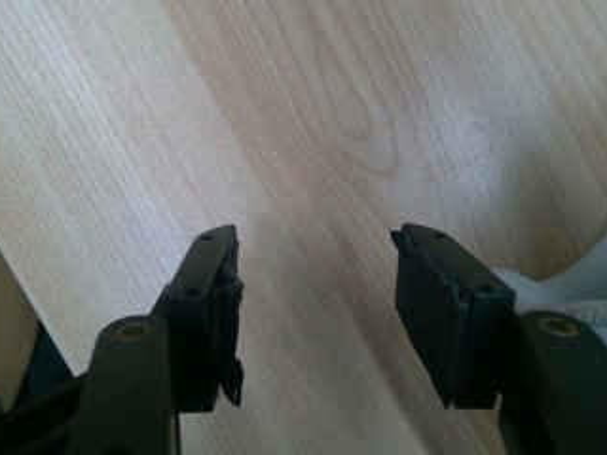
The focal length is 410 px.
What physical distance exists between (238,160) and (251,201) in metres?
0.013

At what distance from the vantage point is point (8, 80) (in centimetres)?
12.2

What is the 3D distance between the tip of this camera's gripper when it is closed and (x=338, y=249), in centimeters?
1.7

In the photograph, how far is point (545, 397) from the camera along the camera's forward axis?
0.057m

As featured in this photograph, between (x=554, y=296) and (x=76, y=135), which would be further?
(x=76, y=135)

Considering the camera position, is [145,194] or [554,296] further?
[145,194]

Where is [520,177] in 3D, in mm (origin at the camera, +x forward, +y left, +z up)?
(129, -67, 15)

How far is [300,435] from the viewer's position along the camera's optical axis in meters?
0.131

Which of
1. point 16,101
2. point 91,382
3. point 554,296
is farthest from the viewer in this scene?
point 16,101

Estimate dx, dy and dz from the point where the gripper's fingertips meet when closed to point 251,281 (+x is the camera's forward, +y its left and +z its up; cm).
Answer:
(1.5, 2.0, -1.0)

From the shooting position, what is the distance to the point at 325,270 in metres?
0.128

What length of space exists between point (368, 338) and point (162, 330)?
0.080 meters

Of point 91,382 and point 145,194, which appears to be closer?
point 91,382

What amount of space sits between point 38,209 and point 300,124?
0.282 feet

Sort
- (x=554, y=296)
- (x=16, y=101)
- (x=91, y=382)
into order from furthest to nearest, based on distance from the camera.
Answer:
1. (x=16, y=101)
2. (x=554, y=296)
3. (x=91, y=382)

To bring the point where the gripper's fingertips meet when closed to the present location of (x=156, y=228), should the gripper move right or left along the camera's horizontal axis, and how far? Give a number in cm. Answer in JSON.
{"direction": "left", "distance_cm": 4.9}

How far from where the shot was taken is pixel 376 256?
0.129m

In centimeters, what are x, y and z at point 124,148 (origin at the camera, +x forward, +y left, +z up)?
(12.4, 5.5, 2.4)

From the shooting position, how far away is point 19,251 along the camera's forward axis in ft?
0.411

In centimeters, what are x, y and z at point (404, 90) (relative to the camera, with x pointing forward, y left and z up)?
(12.7, -3.1, 4.2)

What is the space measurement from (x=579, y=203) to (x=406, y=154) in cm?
5.6

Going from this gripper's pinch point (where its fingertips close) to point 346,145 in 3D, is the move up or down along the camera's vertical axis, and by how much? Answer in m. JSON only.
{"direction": "up", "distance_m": 0.032}

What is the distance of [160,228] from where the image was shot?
0.414 feet

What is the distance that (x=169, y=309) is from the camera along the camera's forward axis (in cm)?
6.8

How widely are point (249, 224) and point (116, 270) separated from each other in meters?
0.044

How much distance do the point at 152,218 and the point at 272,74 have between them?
0.057 metres

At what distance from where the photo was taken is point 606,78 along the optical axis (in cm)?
12.9
